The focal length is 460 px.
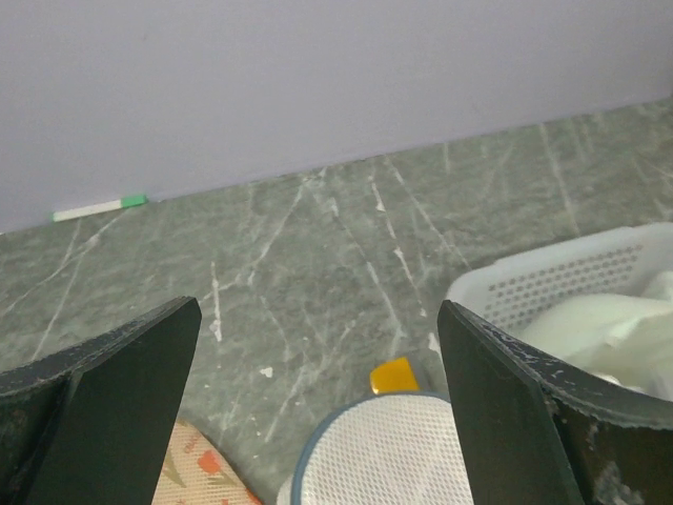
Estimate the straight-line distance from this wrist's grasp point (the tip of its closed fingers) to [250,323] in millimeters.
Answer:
369

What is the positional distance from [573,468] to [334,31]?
506 millimetres

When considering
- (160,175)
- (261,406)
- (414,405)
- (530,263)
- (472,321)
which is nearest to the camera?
(472,321)

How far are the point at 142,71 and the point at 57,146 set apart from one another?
0.145 metres

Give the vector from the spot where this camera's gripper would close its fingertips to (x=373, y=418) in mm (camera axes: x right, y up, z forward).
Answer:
(34, -103, 182)

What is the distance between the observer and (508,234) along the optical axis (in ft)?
1.834

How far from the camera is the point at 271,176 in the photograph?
627mm

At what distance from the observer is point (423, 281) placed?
0.525 m

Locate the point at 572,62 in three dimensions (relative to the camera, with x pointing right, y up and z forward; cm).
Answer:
(31.3, 25.2, 59.8)

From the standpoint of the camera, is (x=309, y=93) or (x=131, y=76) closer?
(x=131, y=76)

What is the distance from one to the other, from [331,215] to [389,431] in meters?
0.315

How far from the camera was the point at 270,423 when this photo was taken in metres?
0.443

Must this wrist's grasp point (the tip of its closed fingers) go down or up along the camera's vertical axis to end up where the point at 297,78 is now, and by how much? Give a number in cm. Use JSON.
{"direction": "up", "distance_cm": 22.0}

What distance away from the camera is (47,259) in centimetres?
56.0

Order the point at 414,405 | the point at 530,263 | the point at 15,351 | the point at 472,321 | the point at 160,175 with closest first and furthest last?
the point at 472,321 < the point at 414,405 < the point at 530,263 < the point at 15,351 < the point at 160,175

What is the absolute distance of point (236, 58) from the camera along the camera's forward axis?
0.489m

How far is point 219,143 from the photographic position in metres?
0.569

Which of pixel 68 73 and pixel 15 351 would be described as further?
pixel 15 351

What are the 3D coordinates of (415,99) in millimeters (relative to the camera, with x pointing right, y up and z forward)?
(103, 198, 587)

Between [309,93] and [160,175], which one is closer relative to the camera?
[309,93]

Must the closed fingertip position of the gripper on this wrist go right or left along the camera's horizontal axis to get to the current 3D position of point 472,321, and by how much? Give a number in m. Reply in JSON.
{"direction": "right", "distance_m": 0.042}

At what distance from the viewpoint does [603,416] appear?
6.0 centimetres

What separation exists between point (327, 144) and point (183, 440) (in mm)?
395

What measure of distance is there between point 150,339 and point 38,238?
577mm

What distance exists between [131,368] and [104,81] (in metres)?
0.471

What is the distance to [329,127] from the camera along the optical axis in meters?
0.588

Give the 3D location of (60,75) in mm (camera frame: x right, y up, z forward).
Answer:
(-282, 181, 460)
